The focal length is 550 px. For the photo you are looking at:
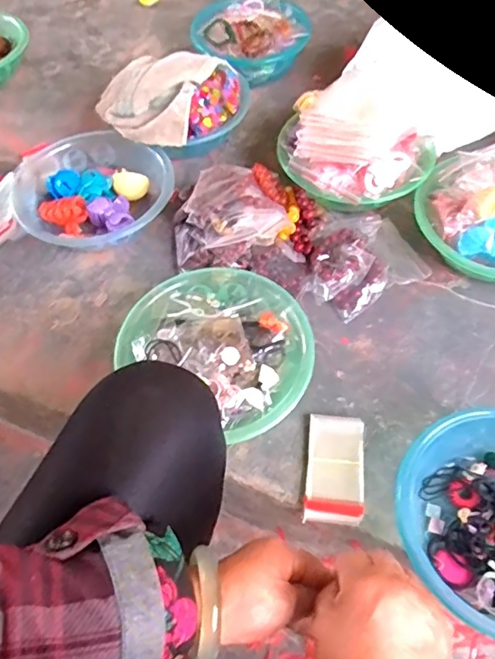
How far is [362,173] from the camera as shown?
783mm

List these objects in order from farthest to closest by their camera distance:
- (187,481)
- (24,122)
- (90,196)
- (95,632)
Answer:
(24,122) > (90,196) > (187,481) > (95,632)

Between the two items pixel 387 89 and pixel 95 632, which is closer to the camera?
pixel 95 632

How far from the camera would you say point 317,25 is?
43.91 inches

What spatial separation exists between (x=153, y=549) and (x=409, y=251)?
0.59 m

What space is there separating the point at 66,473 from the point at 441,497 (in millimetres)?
419

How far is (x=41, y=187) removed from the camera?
84.1 cm

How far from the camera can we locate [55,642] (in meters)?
0.31

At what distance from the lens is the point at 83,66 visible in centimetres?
108.4

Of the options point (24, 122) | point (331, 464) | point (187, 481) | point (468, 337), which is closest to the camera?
point (187, 481)

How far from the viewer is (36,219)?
82.1 centimetres

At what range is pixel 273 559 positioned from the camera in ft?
1.27

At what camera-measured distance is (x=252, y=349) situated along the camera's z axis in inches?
26.63

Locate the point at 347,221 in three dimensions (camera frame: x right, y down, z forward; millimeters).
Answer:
(153, -166, 829)

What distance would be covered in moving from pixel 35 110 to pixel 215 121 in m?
0.40

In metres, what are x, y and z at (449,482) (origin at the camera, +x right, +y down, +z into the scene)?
(0.232, 0.176, 0.629)

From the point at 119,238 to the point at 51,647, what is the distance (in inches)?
22.64

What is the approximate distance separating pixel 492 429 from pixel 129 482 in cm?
44.7

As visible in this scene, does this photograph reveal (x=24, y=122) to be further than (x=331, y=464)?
Yes

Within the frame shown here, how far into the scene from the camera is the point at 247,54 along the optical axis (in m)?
0.95

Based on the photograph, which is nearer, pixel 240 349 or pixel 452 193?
pixel 240 349

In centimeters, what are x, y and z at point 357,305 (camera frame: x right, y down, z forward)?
(15.3, -3.4, 75.7)

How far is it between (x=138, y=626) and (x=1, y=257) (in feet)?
2.18
